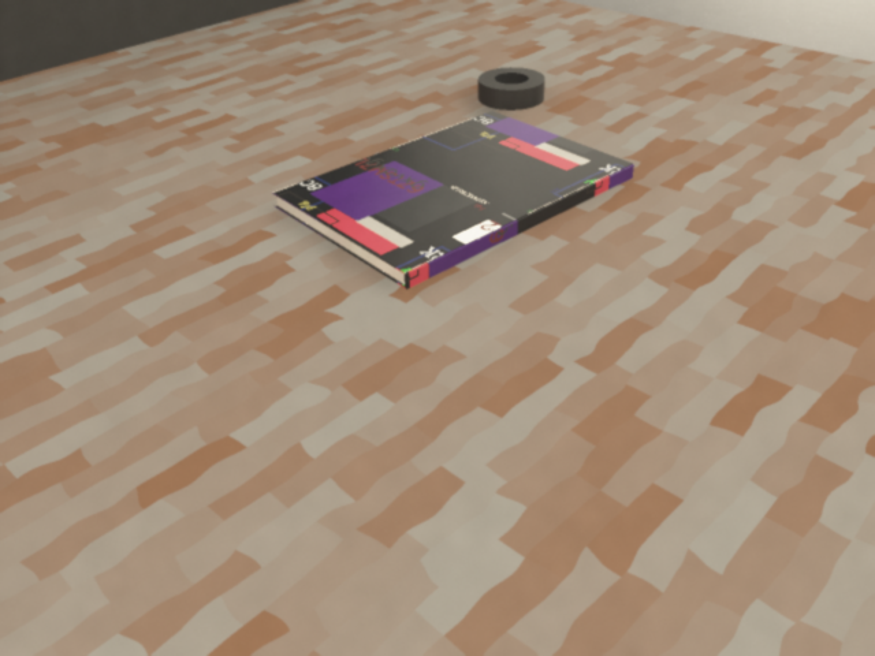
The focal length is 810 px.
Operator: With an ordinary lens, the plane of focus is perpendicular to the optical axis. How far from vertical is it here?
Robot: 36 degrees
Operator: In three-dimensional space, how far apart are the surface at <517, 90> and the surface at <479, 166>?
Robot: 148 millimetres
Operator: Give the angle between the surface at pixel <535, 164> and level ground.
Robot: 0 degrees
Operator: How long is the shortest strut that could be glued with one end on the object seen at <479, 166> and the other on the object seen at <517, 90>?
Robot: 33 millimetres
